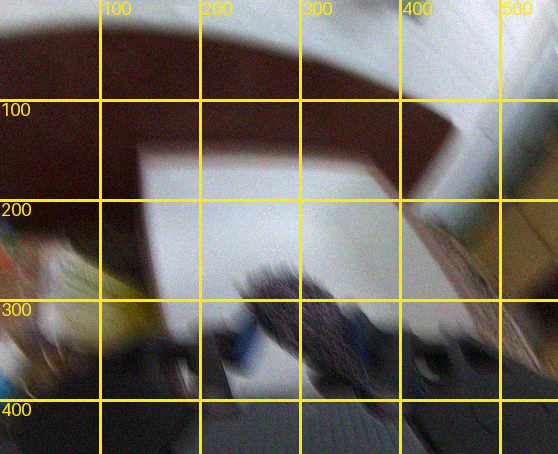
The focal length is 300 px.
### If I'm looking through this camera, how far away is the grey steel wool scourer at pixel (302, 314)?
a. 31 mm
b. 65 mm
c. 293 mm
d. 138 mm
d

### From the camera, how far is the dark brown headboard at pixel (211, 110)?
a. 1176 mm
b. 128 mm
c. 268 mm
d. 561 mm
c

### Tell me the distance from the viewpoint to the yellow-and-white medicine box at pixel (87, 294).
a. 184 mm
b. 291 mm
a

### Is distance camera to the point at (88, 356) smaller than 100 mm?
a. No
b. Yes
a

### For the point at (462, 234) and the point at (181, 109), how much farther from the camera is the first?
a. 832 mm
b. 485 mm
a

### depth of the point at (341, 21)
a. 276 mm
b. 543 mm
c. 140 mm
a

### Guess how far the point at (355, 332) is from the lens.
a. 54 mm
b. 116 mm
b

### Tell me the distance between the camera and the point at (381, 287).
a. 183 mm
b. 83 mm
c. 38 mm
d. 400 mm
d

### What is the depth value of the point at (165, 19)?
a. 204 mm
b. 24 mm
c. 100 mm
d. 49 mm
a

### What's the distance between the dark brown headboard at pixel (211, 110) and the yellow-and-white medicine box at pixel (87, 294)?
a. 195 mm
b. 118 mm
a

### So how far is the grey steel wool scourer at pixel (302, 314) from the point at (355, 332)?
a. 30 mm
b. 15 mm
a

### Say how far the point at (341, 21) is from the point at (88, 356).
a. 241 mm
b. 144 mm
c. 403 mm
c

